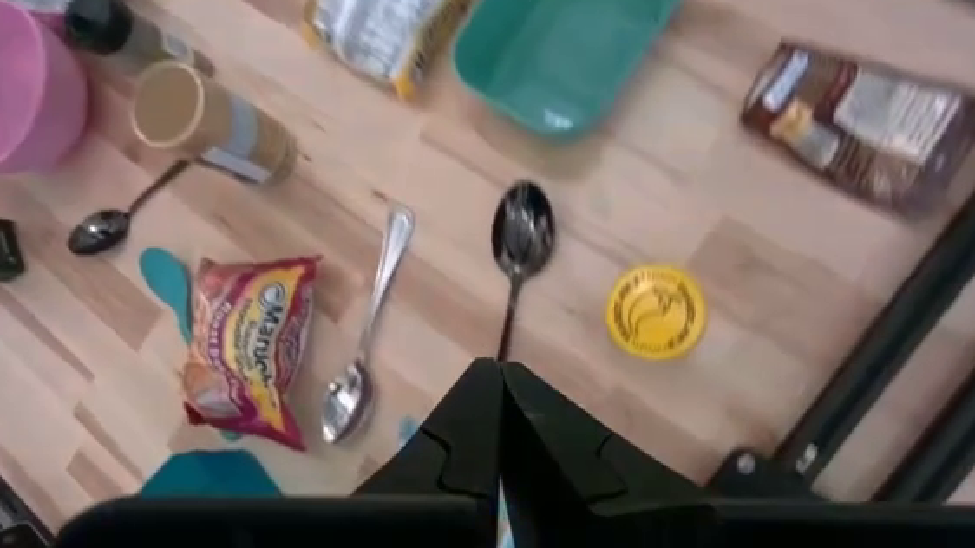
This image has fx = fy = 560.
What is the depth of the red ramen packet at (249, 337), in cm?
42.5
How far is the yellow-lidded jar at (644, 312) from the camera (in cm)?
26.0
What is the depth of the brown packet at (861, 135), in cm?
33.9
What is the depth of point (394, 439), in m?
0.42
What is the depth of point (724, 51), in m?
0.38
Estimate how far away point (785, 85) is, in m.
0.34
